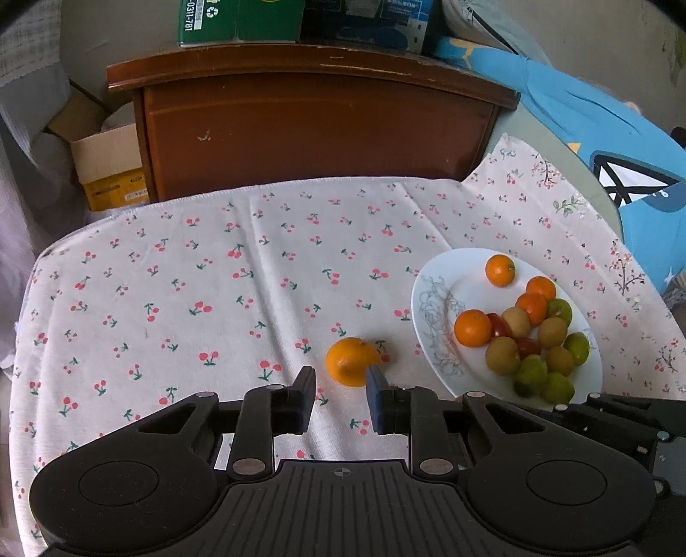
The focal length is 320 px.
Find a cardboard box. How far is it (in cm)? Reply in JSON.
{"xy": [107, 163], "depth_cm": 34.2}
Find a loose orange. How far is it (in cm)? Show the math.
Location: (350, 362)
Endpoints: (337, 382), (364, 340)
Span in pixels = √((364 − 337)² + (382 − 340)²) = 50 px
Actual span ≈ 3.3 cm
Depth = focal length × actual span / span in pixels = 320 × 3.3 / 50 = 21.1 cm
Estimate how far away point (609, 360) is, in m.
0.251
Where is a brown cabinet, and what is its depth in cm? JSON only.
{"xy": [317, 128], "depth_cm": 32.0}
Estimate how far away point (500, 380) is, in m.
0.222
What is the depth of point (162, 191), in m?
0.308
